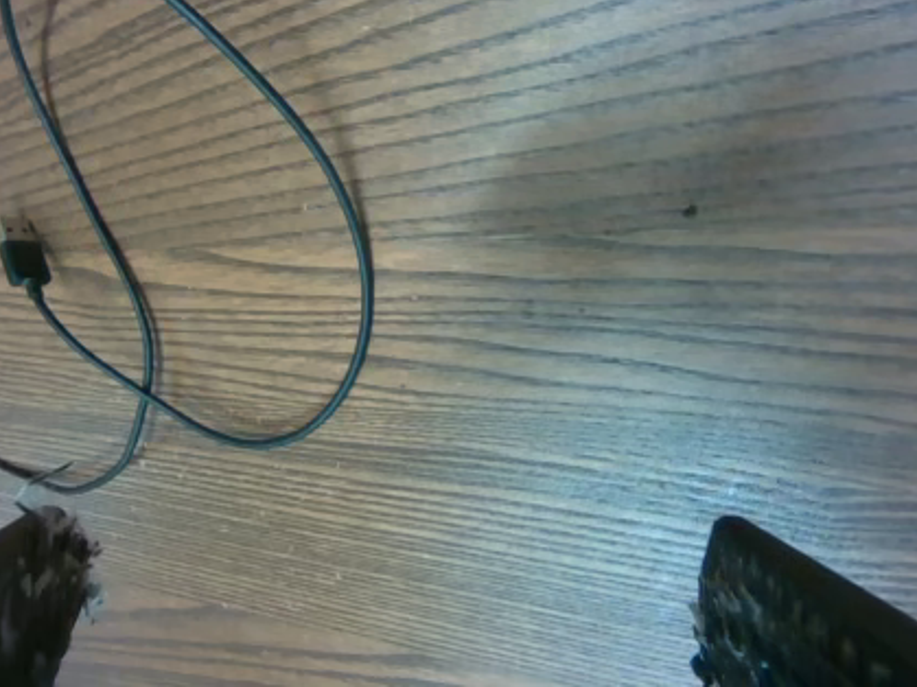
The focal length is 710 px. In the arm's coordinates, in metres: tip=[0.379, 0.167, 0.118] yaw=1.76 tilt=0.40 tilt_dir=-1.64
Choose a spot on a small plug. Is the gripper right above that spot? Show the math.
Small plug: pixel (22, 250)
Going straight down, the gripper lands at: (572, 280)
Offset right in the image ≈ -0.214 m
Offset up in the image ≈ -0.012 m (measured in the arm's xy plane; from this camera angle, the point appears above the landing spot)
Image right, in the arm's axes = (cos(yaw), sin(yaw)) = (cos(1.76), sin(1.76)) = (-0.188, 0.982)
Image up, in the arm's axes = (-sin(yaw), cos(yaw)) = (-0.982, -0.188)
Move = offset right × image right + offset up × image up = -0.214 × (-0.188, 0.982) + (-0.012) × (-0.982, -0.188) = (0.052, -0.208) m
Target = tip + move = (0.379, 0.167) + (0.052, -0.208) = (0.431, -0.041) m
Distance to move = √(0.052² + (-0.208)²) = 0.214 m
Lined up (within 0.02 m)? 0.214 ≥ 0.02, so no
